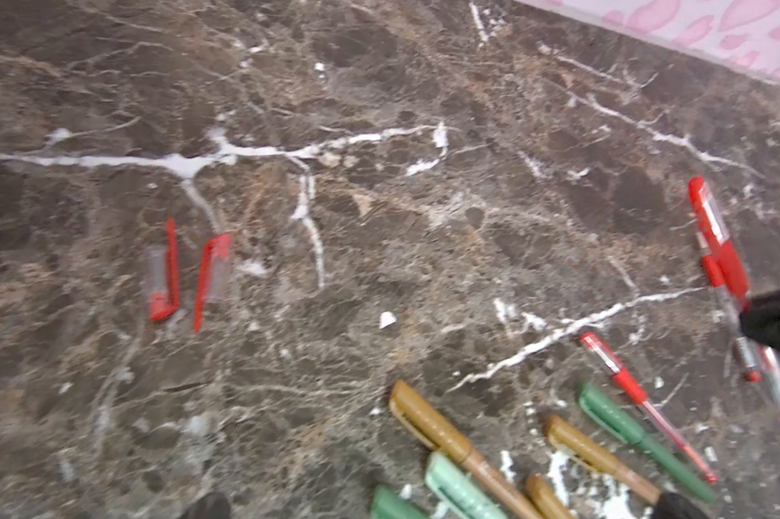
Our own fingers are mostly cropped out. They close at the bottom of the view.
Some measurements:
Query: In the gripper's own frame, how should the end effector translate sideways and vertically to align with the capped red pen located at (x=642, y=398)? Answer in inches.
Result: It's 6.0in to the right and 5.6in down.
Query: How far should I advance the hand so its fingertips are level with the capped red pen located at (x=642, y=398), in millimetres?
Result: 189mm from the fingertips.
